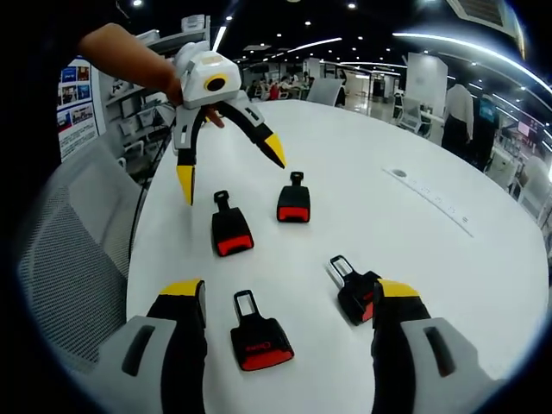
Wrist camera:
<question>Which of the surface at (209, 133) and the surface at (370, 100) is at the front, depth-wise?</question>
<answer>the surface at (209, 133)</answer>
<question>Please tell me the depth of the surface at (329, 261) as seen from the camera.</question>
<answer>22cm</answer>
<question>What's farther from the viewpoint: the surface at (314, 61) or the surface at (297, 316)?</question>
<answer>the surface at (314, 61)</answer>
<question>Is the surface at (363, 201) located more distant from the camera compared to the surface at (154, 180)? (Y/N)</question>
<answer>N</answer>
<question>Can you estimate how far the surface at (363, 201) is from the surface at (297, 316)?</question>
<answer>24cm</answer>
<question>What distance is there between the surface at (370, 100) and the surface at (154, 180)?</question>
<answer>608cm</answer>
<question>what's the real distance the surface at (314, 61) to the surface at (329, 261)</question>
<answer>713cm</answer>
